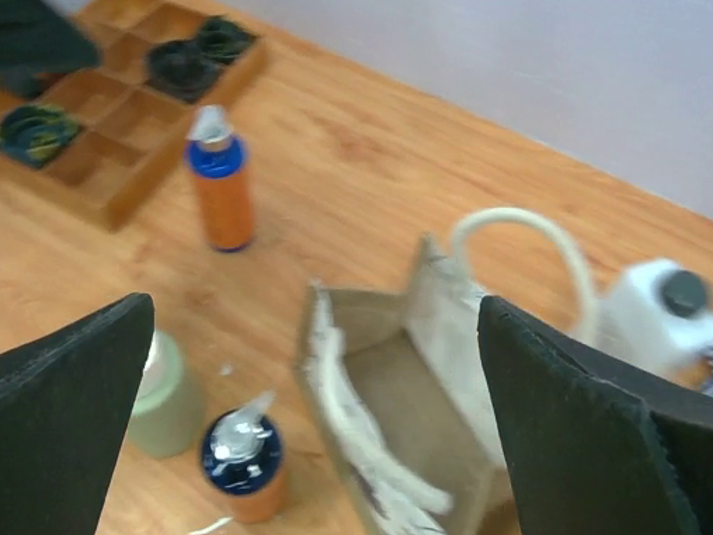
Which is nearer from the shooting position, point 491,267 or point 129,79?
point 491,267

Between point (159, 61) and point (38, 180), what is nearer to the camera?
point (38, 180)

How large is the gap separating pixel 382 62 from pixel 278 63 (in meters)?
0.151

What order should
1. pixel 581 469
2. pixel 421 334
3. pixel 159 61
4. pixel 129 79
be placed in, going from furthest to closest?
pixel 129 79
pixel 159 61
pixel 421 334
pixel 581 469

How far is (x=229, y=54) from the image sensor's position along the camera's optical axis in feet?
2.291

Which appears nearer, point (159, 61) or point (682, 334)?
point (682, 334)

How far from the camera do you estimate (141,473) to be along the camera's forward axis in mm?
474

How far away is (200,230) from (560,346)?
55.1 cm

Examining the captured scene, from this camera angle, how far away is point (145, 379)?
0.359 metres

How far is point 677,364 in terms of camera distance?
42.6 centimetres

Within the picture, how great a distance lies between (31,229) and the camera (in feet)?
1.946

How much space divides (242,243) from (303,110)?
237mm

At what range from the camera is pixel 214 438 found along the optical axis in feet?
1.123

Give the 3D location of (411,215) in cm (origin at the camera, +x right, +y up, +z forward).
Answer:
(6.5, 6.2, 64.9)

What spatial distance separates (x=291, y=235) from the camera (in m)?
0.619

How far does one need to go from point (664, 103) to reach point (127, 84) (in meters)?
0.640

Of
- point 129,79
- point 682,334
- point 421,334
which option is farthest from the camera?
point 129,79

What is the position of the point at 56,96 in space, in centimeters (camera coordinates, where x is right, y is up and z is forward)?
(-37.3, 21.3, 65.1)

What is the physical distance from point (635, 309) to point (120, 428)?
0.413 metres

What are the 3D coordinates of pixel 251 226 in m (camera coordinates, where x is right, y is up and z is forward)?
(-0.115, 0.045, 0.595)

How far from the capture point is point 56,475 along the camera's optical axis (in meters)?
0.101

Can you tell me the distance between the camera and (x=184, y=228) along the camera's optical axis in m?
0.611

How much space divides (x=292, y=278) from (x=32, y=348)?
48.8 cm
